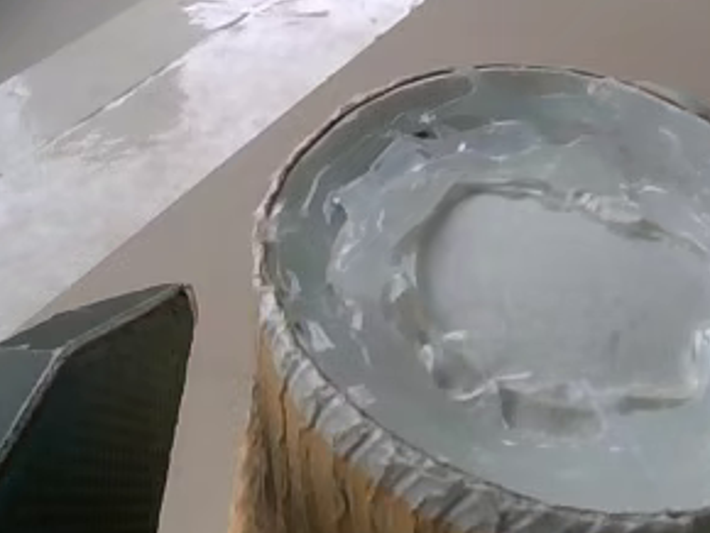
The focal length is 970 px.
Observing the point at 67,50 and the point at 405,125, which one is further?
the point at 67,50

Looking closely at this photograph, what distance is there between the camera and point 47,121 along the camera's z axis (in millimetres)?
215

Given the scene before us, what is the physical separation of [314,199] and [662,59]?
0.181 metres

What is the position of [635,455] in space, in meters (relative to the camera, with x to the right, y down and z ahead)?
(0.020, 0.014, 0.069)

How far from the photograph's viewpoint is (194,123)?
0.217 meters

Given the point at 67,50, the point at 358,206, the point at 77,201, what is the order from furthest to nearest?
the point at 67,50, the point at 77,201, the point at 358,206

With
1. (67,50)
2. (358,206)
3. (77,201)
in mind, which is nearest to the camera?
(358,206)

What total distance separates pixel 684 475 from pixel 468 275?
25 mm

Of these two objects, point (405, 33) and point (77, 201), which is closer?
point (77, 201)

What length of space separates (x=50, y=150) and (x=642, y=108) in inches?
5.73

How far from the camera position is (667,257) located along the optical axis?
8.4 cm

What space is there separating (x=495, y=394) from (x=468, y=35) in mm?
185

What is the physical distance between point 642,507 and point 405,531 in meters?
0.017

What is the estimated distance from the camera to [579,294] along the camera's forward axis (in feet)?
0.268

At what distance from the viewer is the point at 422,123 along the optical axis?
0.092 m

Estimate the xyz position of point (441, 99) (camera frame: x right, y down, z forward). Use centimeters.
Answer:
(0.9, -1.6, 9.4)

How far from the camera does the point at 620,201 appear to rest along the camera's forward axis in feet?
0.290

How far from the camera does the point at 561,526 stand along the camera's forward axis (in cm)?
6.5

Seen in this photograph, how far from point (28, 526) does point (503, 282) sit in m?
0.041

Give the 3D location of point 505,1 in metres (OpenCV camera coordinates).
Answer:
(0.041, -0.072, 0.256)

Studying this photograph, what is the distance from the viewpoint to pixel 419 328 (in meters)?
0.079

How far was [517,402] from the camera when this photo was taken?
7.2 centimetres
